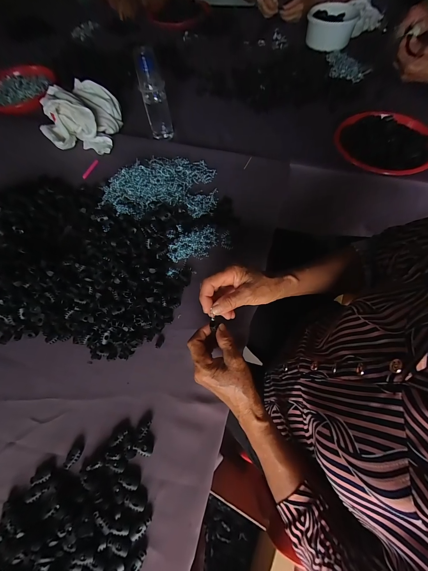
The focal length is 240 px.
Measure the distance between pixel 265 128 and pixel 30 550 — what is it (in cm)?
95.1

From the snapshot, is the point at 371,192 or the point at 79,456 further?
the point at 371,192

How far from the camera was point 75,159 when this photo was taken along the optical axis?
0.61 metres

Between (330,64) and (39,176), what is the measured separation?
93.7cm

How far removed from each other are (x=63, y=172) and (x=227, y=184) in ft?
1.32

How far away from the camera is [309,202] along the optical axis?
2.231 ft

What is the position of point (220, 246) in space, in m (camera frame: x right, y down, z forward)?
(0.012, -0.081, 0.489)

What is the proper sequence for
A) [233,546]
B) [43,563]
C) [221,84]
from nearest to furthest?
1. [43,563]
2. [233,546]
3. [221,84]

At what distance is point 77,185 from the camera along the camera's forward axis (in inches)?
22.56

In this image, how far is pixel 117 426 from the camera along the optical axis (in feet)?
1.17

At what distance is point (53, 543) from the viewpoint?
0.955 feet

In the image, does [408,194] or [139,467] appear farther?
[408,194]

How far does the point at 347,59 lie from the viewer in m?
0.79

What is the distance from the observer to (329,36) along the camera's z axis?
2.578ft

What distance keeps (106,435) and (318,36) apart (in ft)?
4.07

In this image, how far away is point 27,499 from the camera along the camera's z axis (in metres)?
0.32

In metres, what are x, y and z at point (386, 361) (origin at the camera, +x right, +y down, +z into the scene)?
(0.150, 0.066, 0.207)

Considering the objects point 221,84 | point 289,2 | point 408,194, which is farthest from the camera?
point 289,2

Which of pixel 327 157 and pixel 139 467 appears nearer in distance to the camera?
pixel 139 467

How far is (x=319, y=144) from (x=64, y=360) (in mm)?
853

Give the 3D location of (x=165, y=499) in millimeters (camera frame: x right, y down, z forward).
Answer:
(-65, 287, 320)

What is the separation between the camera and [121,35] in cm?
86.2

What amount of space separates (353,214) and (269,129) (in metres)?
0.35
